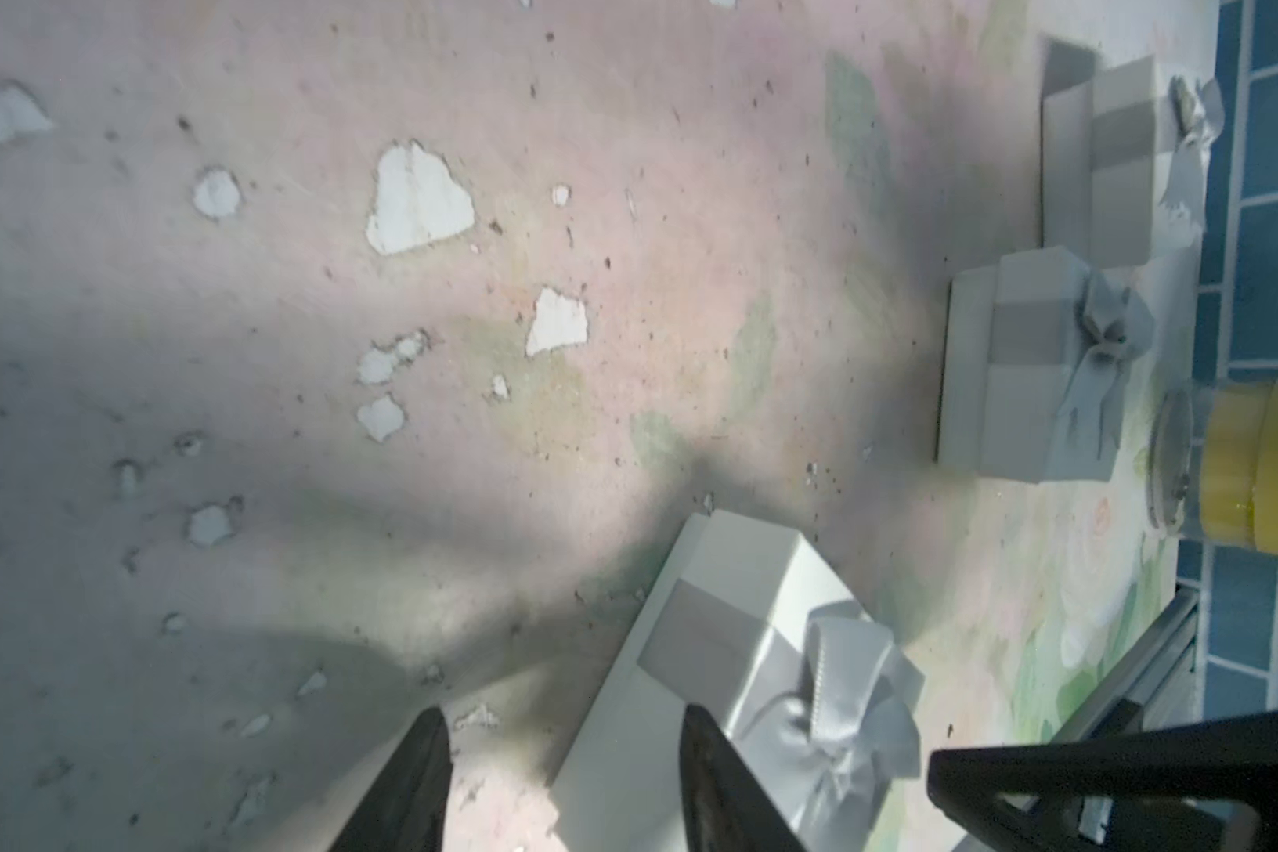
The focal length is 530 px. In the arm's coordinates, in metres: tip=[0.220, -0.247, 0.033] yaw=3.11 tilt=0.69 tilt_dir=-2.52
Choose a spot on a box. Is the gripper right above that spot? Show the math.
Box: pixel (1124, 158)
Going straight down, the gripper lands at: (513, 665)
Gap right in the image ≈ 0.262 m
Gap up in the image ≈ 0.140 m
Image right, in the arm's axes = (cos(yaw), sin(yaw)) = (cos(3.11), sin(3.11)) = (-1.000, 0.032)
Image up, in the arm's axes = (-sin(yaw), cos(yaw)) = (-0.032, -1.000)
Move = gap right × image right + gap up × image up = 0.262 × (-1.000, 0.032) + 0.140 × (-0.032, -1.000) = (-0.266, -0.132) m
Target = tip + move = (0.220, -0.247) + (-0.266, -0.132) = (-0.046, -0.379) m
Length of the move = √((-0.266)² + (-0.132)²) = 0.297 m
Lined up (within 0.02 m)? 0.297 ≥ 0.02, so no
